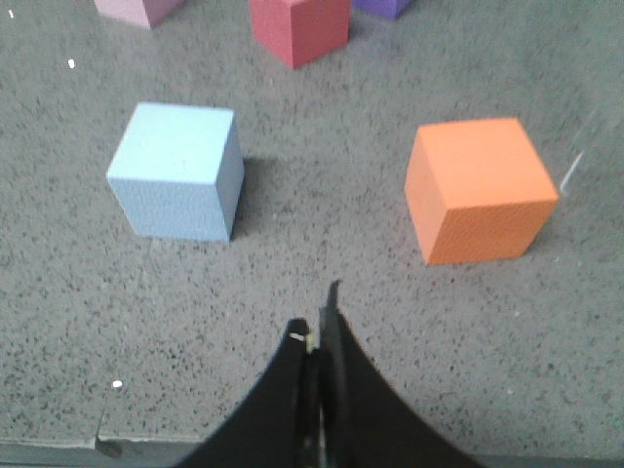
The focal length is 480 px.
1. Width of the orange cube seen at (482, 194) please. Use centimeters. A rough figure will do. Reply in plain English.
The true width of the orange cube seen at (482, 194) is 9 centimetres.
